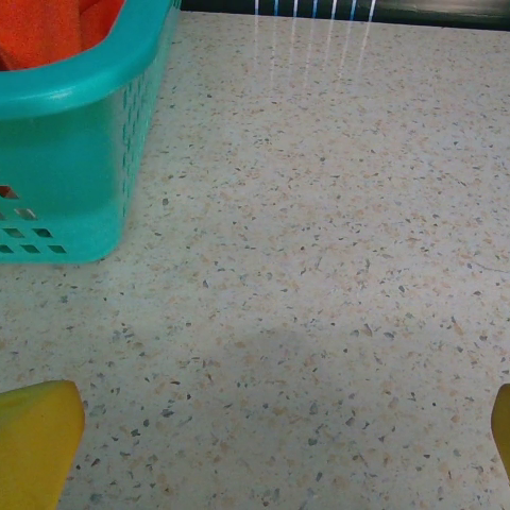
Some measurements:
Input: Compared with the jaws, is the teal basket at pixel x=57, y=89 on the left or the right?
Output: Left, I think.
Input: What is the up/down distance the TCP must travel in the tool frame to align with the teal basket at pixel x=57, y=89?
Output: Approximately 2.5 inches up.
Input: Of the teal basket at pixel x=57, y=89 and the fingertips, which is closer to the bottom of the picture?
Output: The fingertips are nearer the bottom of the picture than the teal basket at pixel x=57, y=89.
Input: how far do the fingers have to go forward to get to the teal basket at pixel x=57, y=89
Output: That'd be 1.1 inches.
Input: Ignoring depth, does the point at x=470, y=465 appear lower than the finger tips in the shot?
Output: Yes.
